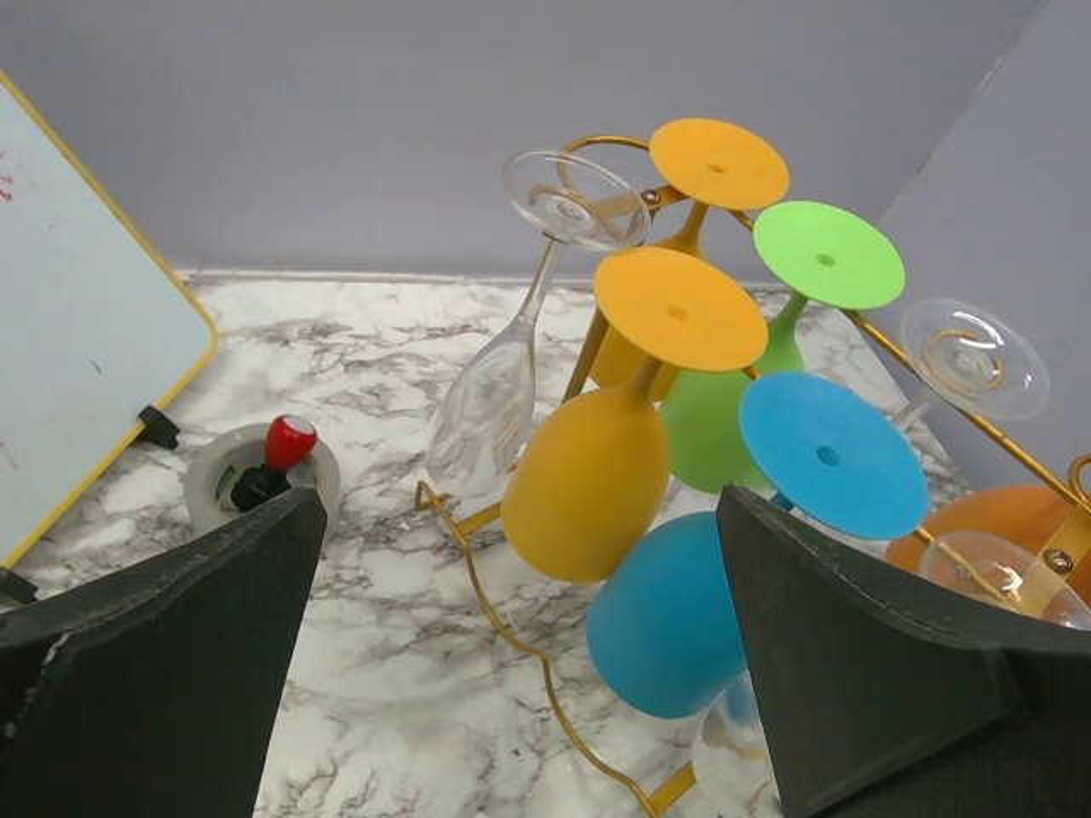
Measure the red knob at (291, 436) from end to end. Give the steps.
Real span ≈ 4.3 cm
Edge pixels: (266, 462), (307, 421)
Apparent span = √((307 - 266)² + (462 - 421)²) = 58 px
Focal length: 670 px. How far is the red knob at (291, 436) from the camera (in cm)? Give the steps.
Depth = focal length × real span / apparent span = 670 × 4.3 / 58 = 49.7 cm
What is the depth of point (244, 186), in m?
0.625
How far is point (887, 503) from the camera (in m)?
0.233
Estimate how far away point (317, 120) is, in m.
0.591
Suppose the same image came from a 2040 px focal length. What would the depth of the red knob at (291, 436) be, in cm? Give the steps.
Depth = focal length × real span / apparent span = 2040 × 4.3 / 58 = 151.2 cm
